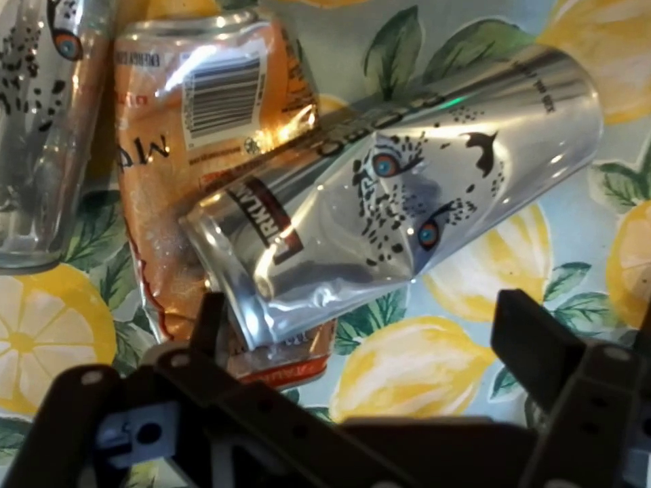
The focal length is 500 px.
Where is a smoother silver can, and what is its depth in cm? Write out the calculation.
Position in the image: (362, 205)
Edge pixels: (211, 279), (597, 98)
Span in pixels = √((597 - 211)² + (279 - 98)²) = 426 px
Physical span ≈ 14.3 cm
Distance = focal length × physical span / span in pixels = 500 × 14.3 / 426 = 16.8 cm
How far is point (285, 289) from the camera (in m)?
0.16
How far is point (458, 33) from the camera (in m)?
0.22
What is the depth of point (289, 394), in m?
0.24
